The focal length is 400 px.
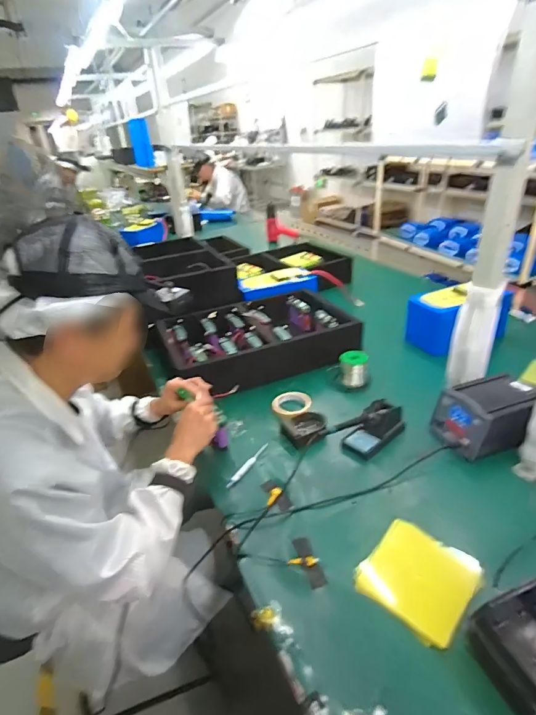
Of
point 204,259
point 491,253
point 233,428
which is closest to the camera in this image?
point 491,253

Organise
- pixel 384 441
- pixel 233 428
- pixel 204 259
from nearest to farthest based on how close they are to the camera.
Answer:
pixel 384 441 → pixel 233 428 → pixel 204 259

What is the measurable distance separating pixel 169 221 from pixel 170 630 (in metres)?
2.376

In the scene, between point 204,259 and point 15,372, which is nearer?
point 15,372

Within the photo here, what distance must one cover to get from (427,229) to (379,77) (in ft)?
5.486

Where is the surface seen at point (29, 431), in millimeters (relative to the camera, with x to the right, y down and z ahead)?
(-356, 110, 591)

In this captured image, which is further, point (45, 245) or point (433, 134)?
point (433, 134)

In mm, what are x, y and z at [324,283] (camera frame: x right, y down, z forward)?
(212, -273, 1469)

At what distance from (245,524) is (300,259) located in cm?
130.0

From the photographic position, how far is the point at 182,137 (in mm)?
2066

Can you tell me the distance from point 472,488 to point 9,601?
0.830m

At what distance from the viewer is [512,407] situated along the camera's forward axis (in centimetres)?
75.6

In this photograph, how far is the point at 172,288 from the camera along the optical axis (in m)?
0.733

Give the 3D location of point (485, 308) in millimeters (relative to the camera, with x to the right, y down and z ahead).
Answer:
(428, -96, 778)

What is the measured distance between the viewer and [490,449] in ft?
2.590

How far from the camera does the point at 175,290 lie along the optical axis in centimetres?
72.9

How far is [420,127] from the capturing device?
781mm

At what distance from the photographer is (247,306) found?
124.8cm

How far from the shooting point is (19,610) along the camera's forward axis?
0.621 m

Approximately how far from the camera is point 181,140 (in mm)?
2104

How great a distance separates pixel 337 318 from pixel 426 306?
9.94 inches

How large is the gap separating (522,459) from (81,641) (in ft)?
2.889
